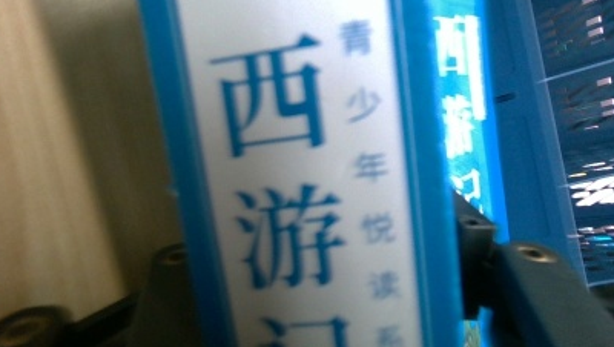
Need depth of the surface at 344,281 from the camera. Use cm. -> 5.7 cm.
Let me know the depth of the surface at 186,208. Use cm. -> 5.6 cm.
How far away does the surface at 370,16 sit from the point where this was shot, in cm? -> 5.0 cm.
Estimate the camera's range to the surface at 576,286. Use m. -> 0.068 m.
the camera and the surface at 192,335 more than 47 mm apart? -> Yes.
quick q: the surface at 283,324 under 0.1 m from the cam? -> Yes.
